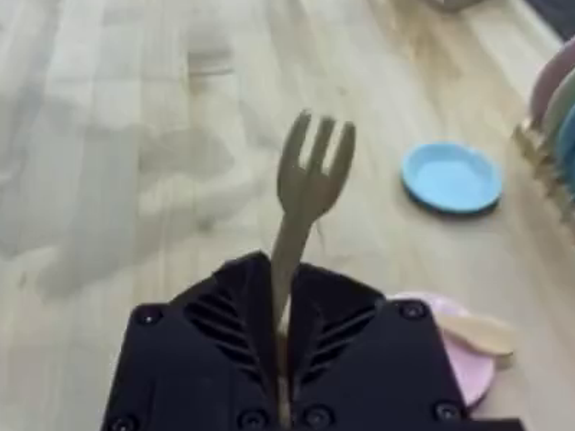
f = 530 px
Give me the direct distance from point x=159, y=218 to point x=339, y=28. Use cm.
32.5 cm.

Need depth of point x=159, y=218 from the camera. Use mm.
397 mm.

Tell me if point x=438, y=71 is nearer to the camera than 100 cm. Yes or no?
Yes.

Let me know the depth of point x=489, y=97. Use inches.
20.2 in.

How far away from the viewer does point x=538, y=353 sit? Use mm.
331 mm.

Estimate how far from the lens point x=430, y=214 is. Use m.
0.408 m.

